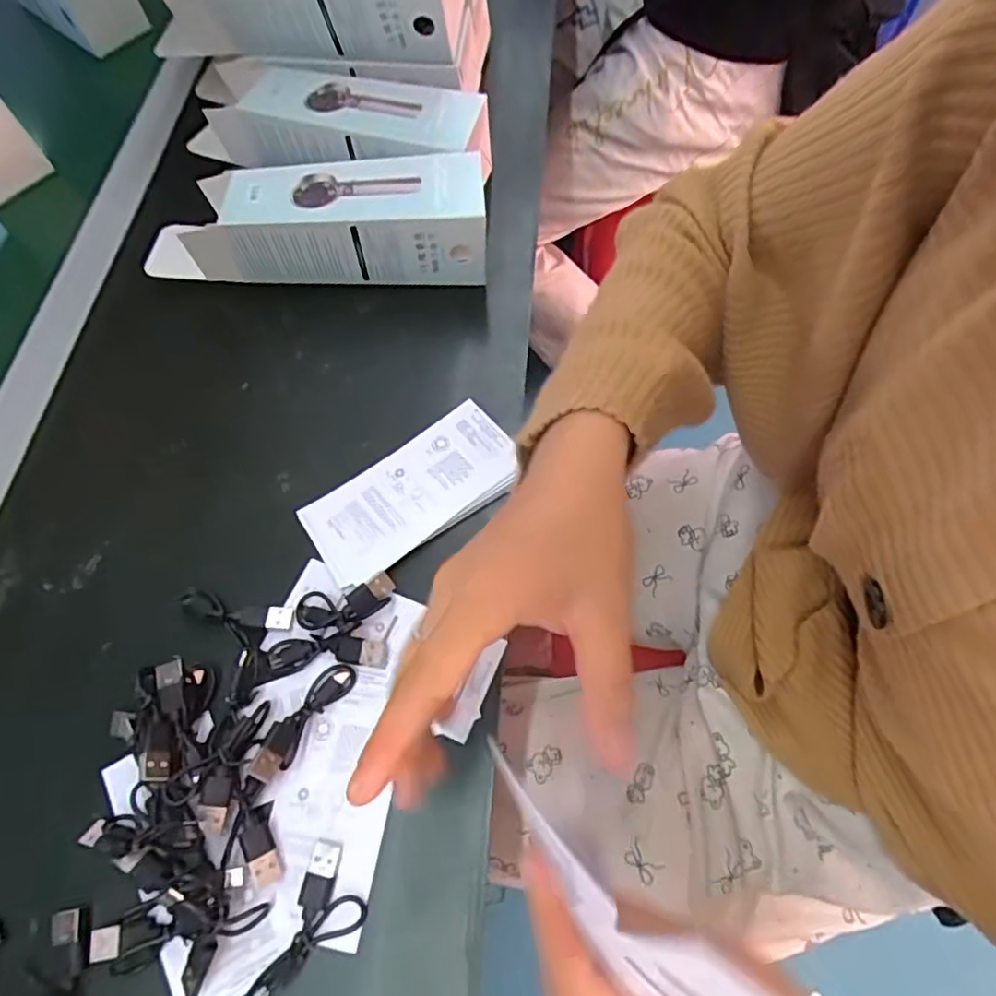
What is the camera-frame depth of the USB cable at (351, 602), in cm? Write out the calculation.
Opposite edges: (295, 617), (394, 590)
True size across the view ≈ 5.4 cm
Size in pixels = √((394 - 295)² + (617 - 590)²) = 103 px
Focal length ≈ 620 px
Distance = focal length × true size / size in pixels = 620 × 5.4 / 103 = 32.5 cm
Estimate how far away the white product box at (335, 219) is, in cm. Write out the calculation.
Opposite edges: (159, 232), (486, 232)
True size across the view ≈ 21.6 cm
Size in pixels = 486 - 159 = 327 px
Distance = focal length × true size / size in pixels = 620 × 21.6 / 327 = 41.0 cm
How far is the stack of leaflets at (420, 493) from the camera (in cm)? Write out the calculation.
Opposite edges: (320, 555), (506, 433)
True size across the view ≈ 12.9 cm
Size in pixels = √((506 - 320)² + (555 - 433)²) = 222 px
Distance = focal length × true size / size in pixels = 620 × 12.9 / 222 = 36.0 cm
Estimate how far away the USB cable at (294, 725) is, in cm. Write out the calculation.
Opposite edges: (347, 665), (254, 779)
True size across the view ≈ 7.2 cm
Size in pixels = √((347 - 254)² + (779 - 665)²) = 147 px
Distance = focal length × true size / size in pixels = 620 × 7.2 / 147 = 30.4 cm
